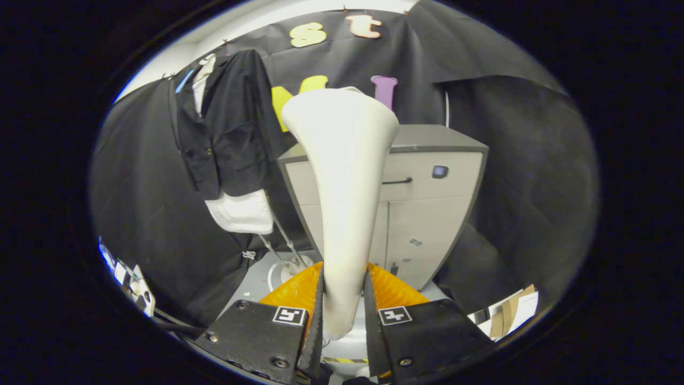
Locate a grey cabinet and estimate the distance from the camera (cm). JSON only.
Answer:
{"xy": [427, 203], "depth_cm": 41.8}

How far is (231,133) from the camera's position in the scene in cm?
40.1

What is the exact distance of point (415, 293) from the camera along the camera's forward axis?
0.083 meters

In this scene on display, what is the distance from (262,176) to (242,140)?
0.483 ft

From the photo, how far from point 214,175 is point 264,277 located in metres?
0.954

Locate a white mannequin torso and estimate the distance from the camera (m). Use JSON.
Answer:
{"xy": [240, 211], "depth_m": 0.528}

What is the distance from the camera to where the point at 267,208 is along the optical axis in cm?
52.5

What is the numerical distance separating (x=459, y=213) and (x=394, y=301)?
0.464 meters

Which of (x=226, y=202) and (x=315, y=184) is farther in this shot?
(x=226, y=202)

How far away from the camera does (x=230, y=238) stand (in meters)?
1.179

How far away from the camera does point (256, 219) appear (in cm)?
54.4

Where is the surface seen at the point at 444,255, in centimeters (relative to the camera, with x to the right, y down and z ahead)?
(38.0, 27.1, 55.0)

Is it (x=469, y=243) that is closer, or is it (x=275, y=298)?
(x=275, y=298)

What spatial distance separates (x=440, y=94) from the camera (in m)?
0.662

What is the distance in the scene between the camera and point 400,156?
352 mm

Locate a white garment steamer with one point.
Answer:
(344, 176)

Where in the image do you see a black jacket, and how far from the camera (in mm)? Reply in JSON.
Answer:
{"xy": [224, 123], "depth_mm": 383}

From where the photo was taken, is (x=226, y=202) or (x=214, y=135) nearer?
(x=214, y=135)

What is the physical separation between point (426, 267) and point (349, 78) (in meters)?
1.067

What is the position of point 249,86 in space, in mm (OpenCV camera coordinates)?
(-299, -380, 354)

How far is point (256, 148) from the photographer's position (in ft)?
1.487
